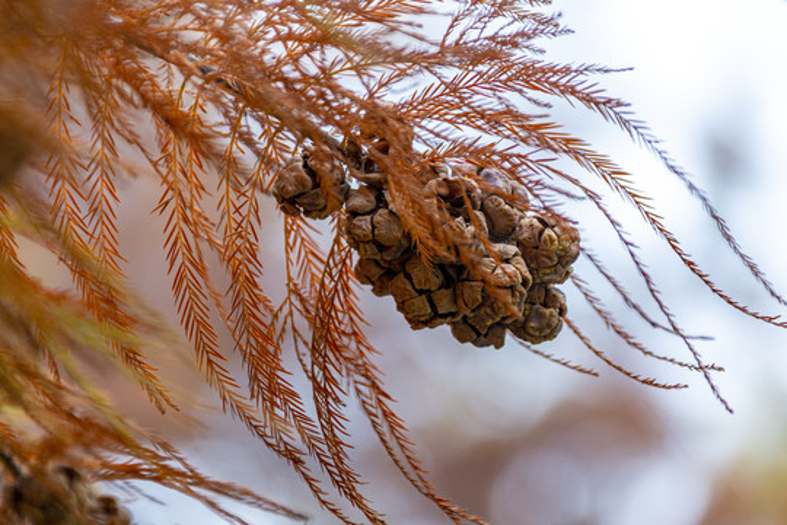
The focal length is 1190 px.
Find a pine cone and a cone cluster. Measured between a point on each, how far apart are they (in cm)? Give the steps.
Pine cone: pixel (491, 296), depth ≈ 31.3 cm
Cone cluster: pixel (467, 273), depth ≈ 32.2 cm
Offset in the image plane ≈ 0.8 cm
Depth offset = 32.2 - 31.3 = 0.9 cm
Distance = sqrt(offset in the image plane^2 + depth offset^2) = sqrt(0.8^2 + 0.9^2) = 1.2 cm
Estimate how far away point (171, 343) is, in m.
0.266
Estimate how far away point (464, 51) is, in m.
0.301
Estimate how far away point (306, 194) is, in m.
0.314
